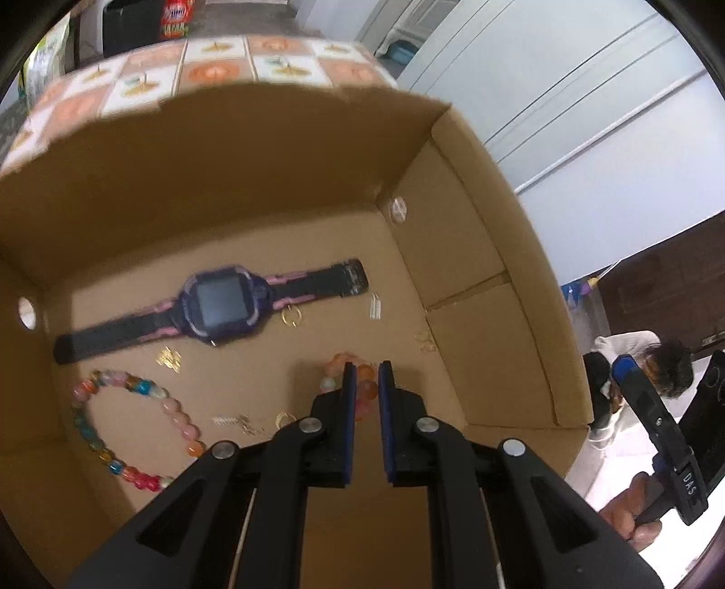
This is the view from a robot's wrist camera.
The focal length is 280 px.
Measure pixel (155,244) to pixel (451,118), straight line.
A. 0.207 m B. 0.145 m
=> A
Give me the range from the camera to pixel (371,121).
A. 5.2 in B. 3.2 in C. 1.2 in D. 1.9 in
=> A
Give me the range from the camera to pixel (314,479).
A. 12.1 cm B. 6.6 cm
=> B
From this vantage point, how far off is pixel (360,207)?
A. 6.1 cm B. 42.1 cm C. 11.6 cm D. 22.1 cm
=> D
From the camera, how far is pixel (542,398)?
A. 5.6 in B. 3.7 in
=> A
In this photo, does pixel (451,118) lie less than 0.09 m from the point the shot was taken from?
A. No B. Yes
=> A
